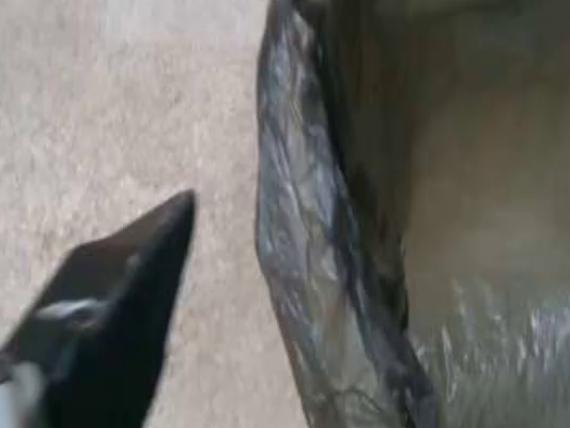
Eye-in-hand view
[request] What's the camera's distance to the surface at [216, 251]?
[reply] 0.373 m.
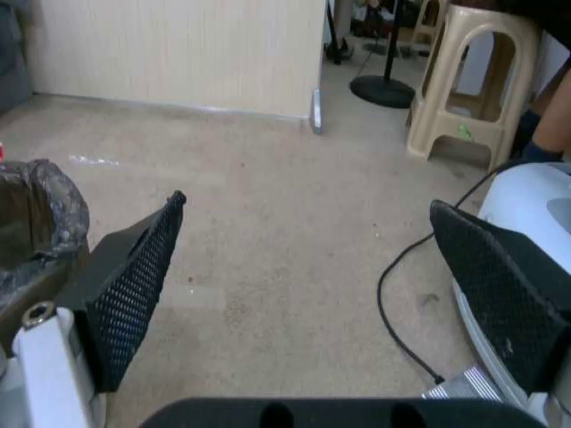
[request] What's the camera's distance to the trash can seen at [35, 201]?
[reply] 0.353 m.
